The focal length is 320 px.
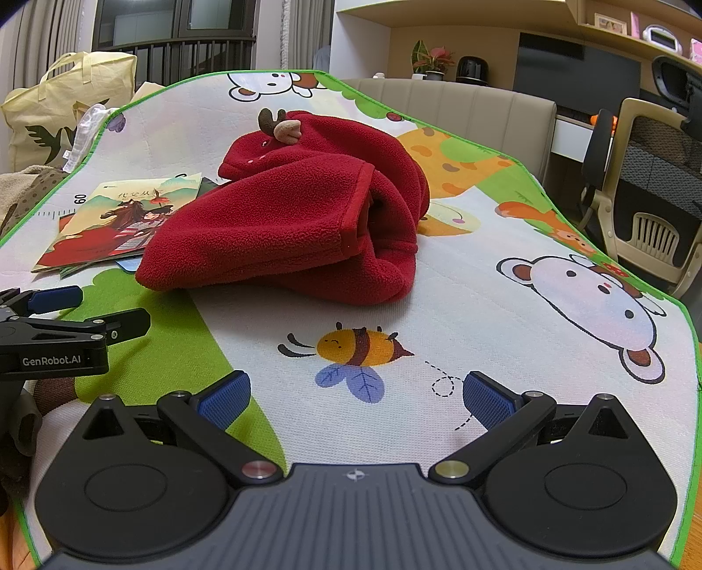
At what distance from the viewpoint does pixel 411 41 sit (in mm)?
1784

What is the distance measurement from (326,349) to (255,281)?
0.09m

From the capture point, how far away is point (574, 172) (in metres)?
1.11

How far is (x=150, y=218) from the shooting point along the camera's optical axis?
36.9cm

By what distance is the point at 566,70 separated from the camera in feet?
3.66

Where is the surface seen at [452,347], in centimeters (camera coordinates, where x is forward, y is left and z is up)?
(21.6, -6.7, -3.5)

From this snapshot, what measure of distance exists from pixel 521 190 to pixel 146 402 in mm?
773

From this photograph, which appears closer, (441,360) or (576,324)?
(441,360)

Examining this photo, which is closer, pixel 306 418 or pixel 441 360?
pixel 306 418

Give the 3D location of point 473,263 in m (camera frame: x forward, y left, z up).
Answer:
(0.326, -0.123, 0.034)

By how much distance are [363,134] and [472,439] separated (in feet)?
0.98

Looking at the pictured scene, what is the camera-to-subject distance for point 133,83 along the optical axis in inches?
28.88

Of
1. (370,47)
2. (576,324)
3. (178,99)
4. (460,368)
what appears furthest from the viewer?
(370,47)

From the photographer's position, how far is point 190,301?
23.8cm

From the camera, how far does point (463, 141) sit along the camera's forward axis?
74.9 cm

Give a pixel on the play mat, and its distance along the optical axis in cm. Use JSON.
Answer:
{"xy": [438, 316], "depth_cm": 24.5}

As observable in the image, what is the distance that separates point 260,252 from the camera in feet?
0.63

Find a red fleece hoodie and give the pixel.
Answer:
[285,219]

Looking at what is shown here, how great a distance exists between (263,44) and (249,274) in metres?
2.85
